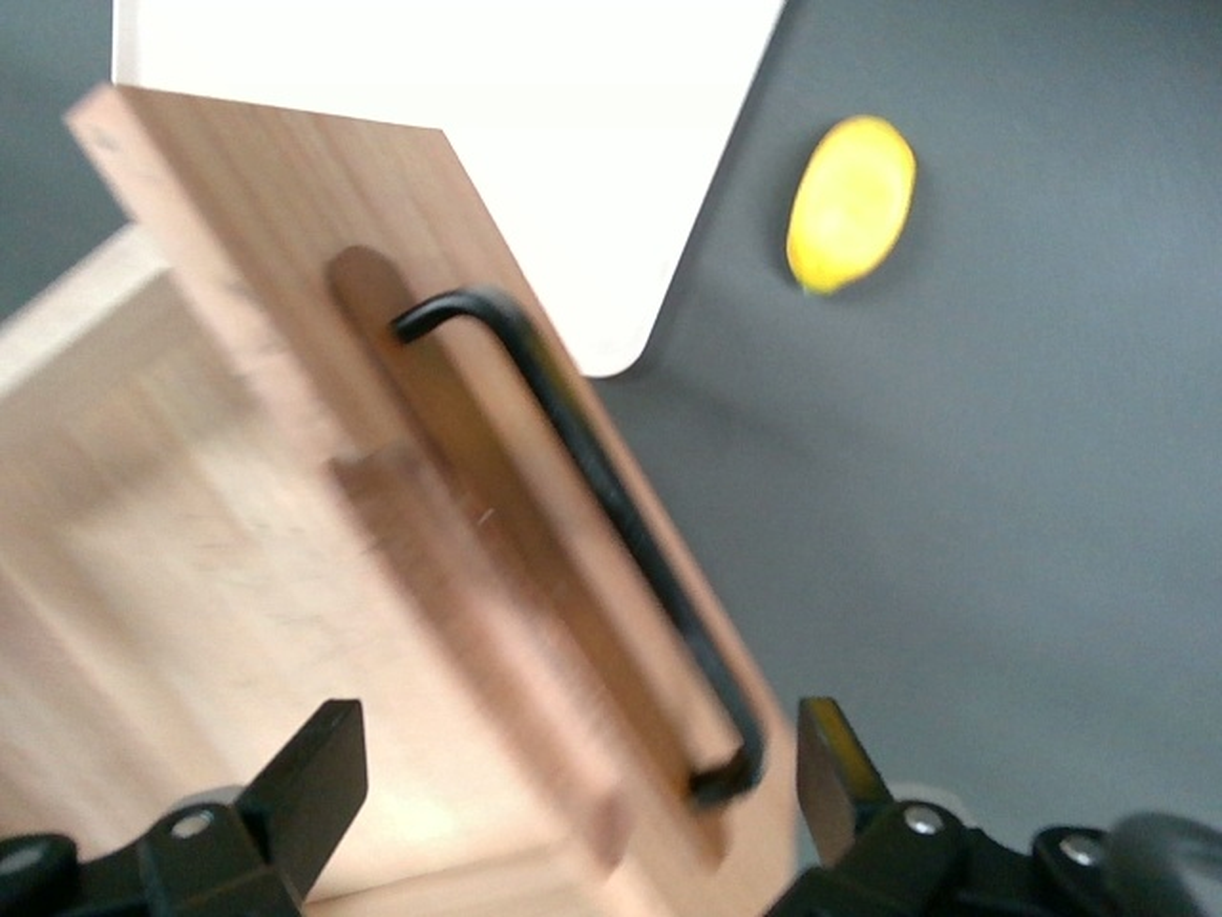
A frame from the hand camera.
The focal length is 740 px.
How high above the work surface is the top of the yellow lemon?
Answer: 4.2 cm
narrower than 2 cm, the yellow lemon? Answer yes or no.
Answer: no
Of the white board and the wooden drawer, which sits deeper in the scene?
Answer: the white board
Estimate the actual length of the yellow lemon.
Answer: 8.5 cm
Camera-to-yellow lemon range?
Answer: 35.5 cm
